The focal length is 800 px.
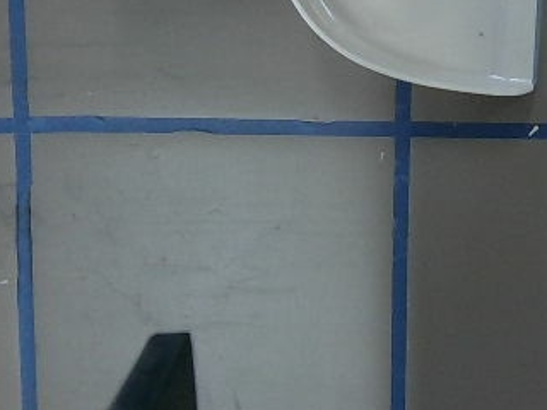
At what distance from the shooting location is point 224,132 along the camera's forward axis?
50.6 cm

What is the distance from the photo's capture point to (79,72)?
51.0cm

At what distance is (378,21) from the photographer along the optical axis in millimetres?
479

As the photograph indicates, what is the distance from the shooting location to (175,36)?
0.499 m

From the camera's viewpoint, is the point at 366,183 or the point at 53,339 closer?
the point at 366,183

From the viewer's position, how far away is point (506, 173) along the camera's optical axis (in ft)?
1.605

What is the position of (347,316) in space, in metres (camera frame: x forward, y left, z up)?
(0.517, -0.048, -0.072)

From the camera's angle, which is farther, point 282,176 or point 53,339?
point 53,339

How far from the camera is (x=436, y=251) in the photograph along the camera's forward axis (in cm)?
50.3

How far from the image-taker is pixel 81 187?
52.3cm

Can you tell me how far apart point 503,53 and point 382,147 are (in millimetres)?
95

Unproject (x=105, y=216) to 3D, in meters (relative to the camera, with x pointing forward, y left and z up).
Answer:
(0.524, 0.105, -0.006)

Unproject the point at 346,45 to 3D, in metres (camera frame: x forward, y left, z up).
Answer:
(0.462, -0.042, 0.093)

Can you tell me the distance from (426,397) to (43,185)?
10.96 inches

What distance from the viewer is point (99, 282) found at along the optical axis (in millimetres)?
532

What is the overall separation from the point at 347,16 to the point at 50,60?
186 millimetres

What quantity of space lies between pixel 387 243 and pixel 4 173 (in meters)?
0.244

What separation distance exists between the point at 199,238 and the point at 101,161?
7.7 centimetres

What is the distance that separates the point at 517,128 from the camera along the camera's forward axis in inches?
19.04

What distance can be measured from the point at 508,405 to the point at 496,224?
120 mm
